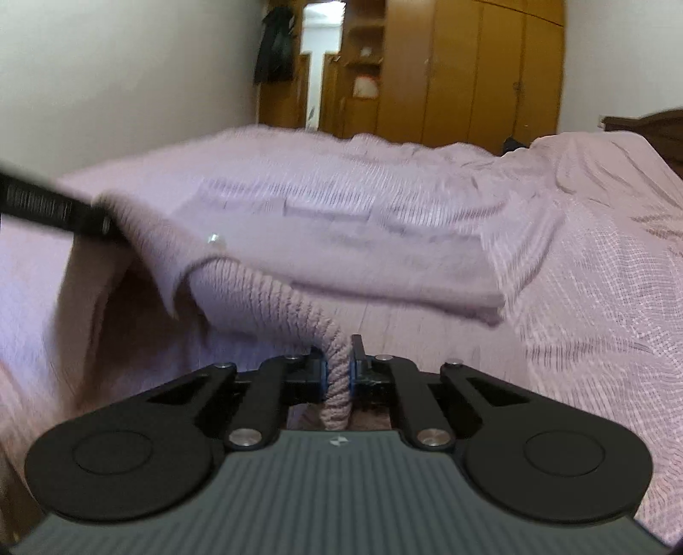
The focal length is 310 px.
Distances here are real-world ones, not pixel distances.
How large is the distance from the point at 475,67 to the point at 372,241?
9.424ft

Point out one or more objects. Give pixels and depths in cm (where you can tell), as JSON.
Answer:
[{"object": "white wall", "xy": [107, 77], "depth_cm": 138.8}, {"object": "small shiny button", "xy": [214, 240]}, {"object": "wrinkled pink bedspread", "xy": [598, 299], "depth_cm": 34.4}, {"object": "garment", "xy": [342, 248], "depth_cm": 41.8}]

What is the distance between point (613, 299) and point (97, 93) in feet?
8.229

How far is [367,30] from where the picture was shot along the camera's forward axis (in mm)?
2696

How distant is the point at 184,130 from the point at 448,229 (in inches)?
106.26

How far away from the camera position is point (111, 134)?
1.629 metres

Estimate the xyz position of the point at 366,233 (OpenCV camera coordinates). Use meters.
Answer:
(0.038, -0.061, 0.470)

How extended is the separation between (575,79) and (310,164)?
9.258 ft

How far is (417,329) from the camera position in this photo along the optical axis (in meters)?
0.257

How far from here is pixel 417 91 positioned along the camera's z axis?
8.321 feet

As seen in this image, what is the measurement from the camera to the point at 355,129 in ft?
9.640

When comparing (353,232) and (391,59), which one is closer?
(353,232)

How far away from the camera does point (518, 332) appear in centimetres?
25.8

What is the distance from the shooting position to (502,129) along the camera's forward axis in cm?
248.6

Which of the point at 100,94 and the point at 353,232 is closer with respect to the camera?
the point at 353,232

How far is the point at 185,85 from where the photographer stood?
7.107 ft

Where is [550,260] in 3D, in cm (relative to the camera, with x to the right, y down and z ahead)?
(32.9, -2.2, 42.9)

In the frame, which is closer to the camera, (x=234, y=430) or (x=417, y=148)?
(x=234, y=430)
